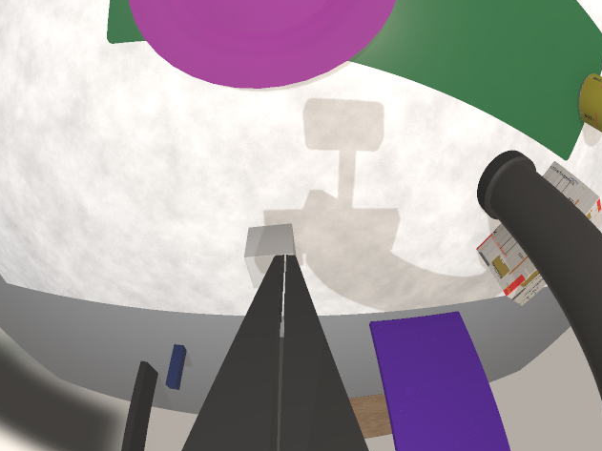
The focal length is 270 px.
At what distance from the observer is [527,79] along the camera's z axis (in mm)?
187

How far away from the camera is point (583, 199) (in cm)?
19.6

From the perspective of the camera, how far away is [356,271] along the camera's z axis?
0.345 meters

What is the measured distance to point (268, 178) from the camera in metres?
0.257

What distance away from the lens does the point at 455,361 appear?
1.305m

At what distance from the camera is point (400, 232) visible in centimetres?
30.7

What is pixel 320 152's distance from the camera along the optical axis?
24.2 centimetres

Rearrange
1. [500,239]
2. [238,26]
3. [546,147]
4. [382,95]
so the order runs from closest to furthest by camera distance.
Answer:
[238,26] → [382,95] → [546,147] → [500,239]

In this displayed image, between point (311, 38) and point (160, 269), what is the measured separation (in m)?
0.322

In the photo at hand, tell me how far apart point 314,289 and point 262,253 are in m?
0.134

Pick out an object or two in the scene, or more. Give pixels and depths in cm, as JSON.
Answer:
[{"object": "block", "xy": [266, 248], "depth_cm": 26.2}, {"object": "box", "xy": [512, 256], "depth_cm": 27.5}]

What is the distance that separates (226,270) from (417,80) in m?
0.302

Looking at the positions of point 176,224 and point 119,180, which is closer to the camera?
point 119,180

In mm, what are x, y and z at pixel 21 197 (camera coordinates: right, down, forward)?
(-402, -41, 237)

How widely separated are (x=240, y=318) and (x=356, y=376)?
4.590 ft

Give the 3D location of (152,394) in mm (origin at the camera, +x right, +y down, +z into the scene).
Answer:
(-1378, 1561, 1891)

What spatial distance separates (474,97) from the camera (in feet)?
0.677

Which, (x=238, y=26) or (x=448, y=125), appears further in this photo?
(x=448, y=125)
